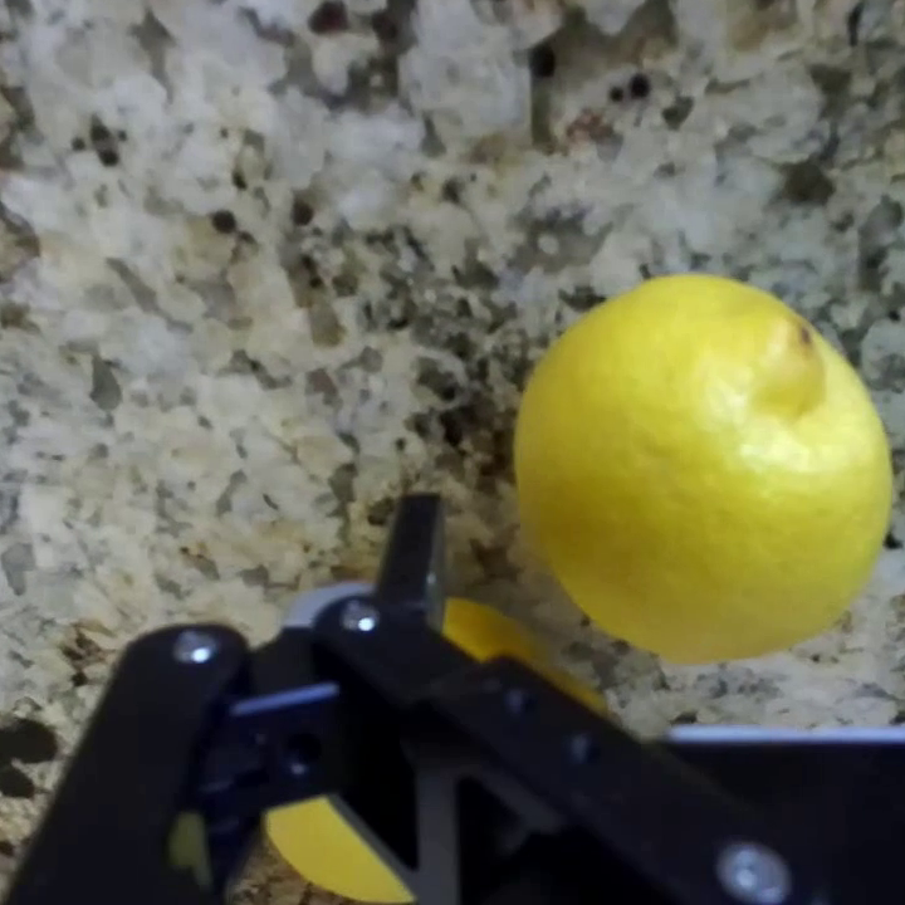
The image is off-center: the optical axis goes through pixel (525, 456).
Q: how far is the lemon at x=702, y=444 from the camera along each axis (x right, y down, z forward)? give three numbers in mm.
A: (25, -1, 130)
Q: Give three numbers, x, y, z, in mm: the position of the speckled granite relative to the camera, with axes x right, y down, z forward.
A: (-68, -38, 173)
